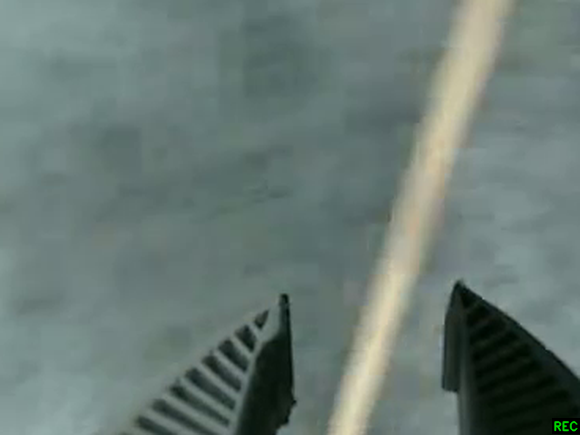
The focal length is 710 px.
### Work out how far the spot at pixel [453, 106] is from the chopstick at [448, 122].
0.3 centimetres

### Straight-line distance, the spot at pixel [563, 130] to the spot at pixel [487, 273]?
3.3 centimetres

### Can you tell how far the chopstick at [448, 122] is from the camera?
14.4 centimetres

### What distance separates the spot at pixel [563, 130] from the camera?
13.8 centimetres

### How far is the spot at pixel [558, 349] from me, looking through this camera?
14.7 centimetres

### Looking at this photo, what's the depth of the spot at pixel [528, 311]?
14.7 centimetres

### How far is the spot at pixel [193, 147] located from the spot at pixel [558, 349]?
9.0 centimetres

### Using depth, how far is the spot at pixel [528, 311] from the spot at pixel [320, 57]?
6.9 centimetres

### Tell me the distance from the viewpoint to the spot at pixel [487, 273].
14.7 centimetres

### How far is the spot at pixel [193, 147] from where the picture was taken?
16.0 centimetres

